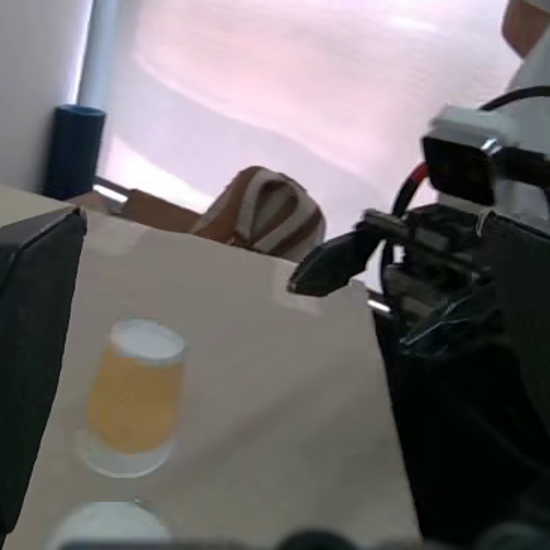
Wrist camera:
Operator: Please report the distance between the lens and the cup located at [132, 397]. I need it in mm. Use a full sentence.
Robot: The cup located at [132, 397] appears at a camera distance of 376 millimetres.
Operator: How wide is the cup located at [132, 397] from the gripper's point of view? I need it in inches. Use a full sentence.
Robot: The breadth of the cup located at [132, 397] is about 2.3 inches.
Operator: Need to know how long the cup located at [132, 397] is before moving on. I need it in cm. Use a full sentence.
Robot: Taking its longest dimension, the cup located at [132, 397] measures about 10.0 centimetres.
